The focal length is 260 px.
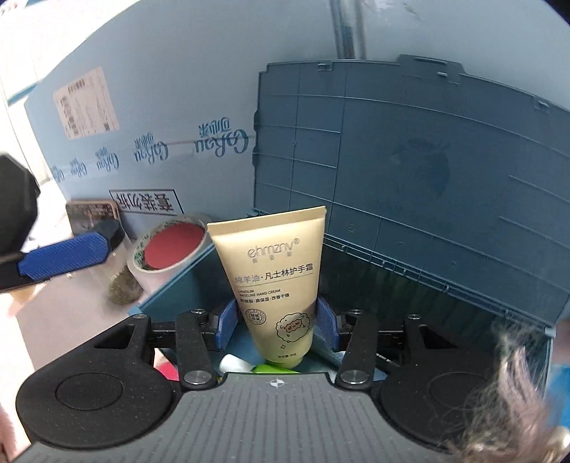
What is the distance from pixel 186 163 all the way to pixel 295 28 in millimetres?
115

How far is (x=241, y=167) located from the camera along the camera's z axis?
16.0 centimetres

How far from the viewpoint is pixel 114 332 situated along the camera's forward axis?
0.239 ft

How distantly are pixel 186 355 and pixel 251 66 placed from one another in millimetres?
127

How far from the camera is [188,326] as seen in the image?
82 millimetres

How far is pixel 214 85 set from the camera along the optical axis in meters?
0.125

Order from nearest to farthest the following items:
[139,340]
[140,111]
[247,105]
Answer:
[139,340] < [247,105] < [140,111]

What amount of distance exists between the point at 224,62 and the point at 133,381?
14.1 centimetres

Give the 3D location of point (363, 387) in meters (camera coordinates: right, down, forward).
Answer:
(0.021, 0.036, 0.054)

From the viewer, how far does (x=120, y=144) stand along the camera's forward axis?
180 mm

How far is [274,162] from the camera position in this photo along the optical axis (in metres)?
0.148

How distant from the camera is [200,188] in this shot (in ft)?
0.605

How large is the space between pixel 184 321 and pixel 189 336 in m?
0.012

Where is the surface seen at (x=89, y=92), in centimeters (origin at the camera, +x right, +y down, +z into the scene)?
(-14.8, -11.6, 15.0)

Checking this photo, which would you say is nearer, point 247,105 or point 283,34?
point 283,34

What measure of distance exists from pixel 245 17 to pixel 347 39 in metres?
0.049

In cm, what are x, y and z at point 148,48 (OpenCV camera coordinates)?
(-7.7, -11.4, 11.7)

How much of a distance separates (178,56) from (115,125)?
0.288 ft

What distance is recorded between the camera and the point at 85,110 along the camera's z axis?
165 millimetres

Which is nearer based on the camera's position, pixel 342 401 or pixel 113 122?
pixel 342 401

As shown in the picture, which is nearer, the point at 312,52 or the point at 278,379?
the point at 278,379

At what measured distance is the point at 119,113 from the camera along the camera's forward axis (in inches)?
6.23

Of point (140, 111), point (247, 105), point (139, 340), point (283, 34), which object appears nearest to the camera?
point (139, 340)
